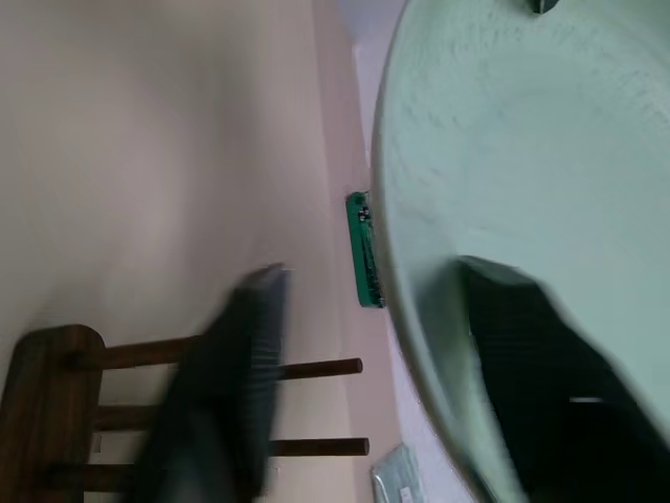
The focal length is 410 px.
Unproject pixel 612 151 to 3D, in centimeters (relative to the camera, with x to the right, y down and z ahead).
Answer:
(10.9, -3.9, 15.8)

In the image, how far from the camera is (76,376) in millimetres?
151

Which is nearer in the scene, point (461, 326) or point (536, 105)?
point (461, 326)

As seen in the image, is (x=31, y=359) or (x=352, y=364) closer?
(x=31, y=359)

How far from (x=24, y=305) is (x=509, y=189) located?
6.98 inches

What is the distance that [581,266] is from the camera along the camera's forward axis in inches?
5.31

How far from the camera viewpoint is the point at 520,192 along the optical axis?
0.132 metres

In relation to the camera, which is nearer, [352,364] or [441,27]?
[441,27]

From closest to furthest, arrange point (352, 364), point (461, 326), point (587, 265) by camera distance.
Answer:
point (461, 326)
point (587, 265)
point (352, 364)

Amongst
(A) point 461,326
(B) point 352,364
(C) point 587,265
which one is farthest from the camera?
(B) point 352,364

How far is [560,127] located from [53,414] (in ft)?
0.680

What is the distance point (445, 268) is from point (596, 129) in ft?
0.346

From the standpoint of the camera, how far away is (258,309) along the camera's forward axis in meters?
0.079

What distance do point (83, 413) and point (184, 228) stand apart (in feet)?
0.380

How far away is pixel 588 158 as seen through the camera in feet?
0.498

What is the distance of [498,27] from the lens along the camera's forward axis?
134mm

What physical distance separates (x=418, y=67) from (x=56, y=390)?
160mm

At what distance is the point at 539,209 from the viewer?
13.4 centimetres

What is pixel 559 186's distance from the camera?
141 mm

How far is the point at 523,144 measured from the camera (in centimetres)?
13.8

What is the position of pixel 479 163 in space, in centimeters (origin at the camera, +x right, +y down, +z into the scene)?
(4.6, -2.7, 12.6)

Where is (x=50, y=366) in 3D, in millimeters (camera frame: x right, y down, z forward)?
(-99, 41, 146)

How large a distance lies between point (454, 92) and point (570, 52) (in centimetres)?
6.9
